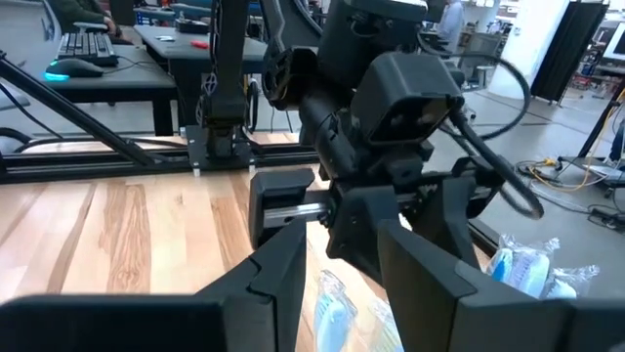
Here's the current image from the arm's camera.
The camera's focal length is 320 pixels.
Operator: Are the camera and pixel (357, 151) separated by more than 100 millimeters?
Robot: yes
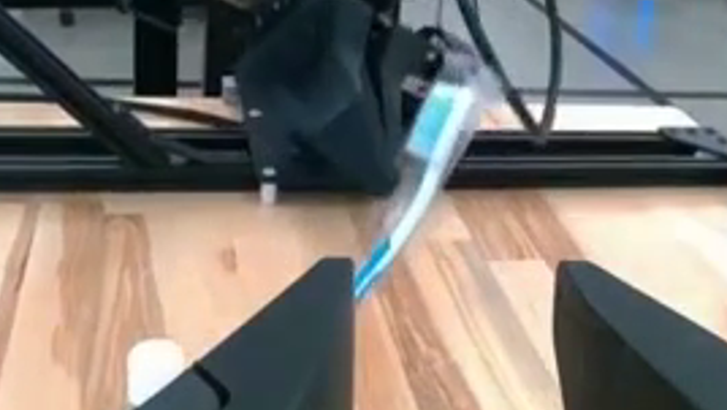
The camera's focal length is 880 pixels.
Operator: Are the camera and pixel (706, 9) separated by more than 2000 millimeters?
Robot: yes
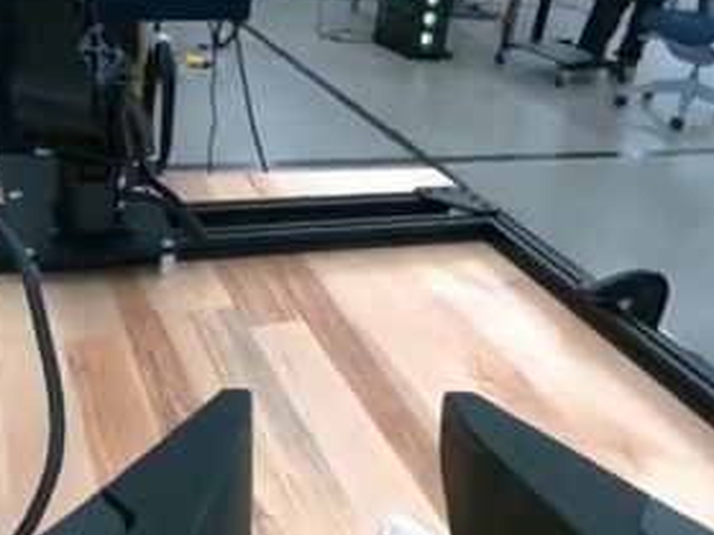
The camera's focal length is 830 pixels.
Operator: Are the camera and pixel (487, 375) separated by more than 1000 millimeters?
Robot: no
